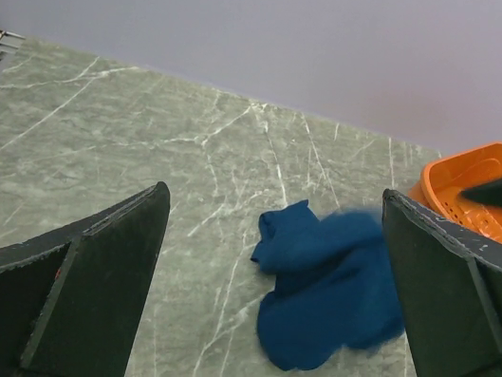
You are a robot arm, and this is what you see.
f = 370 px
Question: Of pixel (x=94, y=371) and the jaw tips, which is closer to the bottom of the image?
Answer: pixel (x=94, y=371)

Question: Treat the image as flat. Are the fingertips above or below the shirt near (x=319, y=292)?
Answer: above

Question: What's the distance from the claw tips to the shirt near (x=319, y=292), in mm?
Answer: about 371 mm

